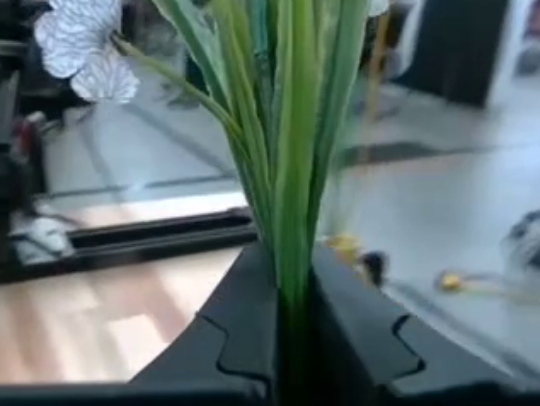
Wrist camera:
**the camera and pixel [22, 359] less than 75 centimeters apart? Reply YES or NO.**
YES

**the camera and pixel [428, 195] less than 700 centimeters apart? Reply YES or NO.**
YES

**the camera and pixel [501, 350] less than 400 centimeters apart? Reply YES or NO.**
YES

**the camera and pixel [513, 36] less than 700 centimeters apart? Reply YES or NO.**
YES

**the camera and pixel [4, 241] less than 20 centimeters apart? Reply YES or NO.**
NO

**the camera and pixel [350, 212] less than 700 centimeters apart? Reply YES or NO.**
YES

